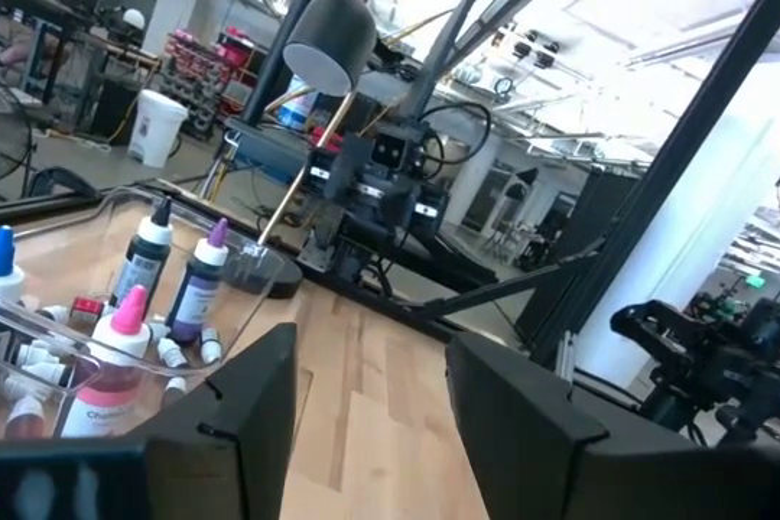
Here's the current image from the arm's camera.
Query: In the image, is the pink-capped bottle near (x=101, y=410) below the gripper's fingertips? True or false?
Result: true
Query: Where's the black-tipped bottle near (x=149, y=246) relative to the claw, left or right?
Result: left
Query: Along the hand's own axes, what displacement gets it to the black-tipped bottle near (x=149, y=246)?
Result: 15.7 centimetres left, then 5.7 centimetres down, then 25.3 centimetres forward
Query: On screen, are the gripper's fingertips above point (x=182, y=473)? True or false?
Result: true
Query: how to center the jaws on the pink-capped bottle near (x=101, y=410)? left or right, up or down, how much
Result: 13.7 centimetres left, then 10.5 centimetres down
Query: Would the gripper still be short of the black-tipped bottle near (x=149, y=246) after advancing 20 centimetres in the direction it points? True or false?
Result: true
